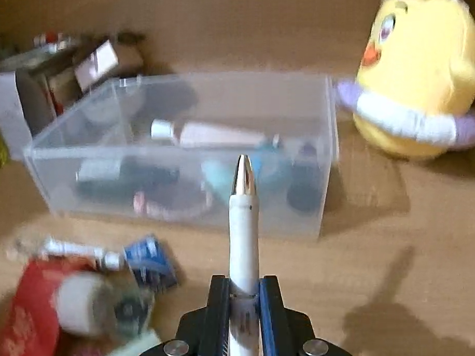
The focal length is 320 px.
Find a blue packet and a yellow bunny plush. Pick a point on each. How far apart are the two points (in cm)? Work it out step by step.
Blue packet: pixel (146, 257), depth ≈ 22.7 cm
Yellow bunny plush: pixel (417, 84), depth ≈ 22.5 cm
Difference in the image plane ≈ 25.9 cm
Depth difference = 22.7 - 22.5 = 0.2 cm
Total distance = √(difference in the image plane² + depth difference²) = √(25.9² + 0.2²) = 25.9 cm
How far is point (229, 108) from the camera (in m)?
0.34
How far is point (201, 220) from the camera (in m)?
0.25
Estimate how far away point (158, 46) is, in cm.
40.9
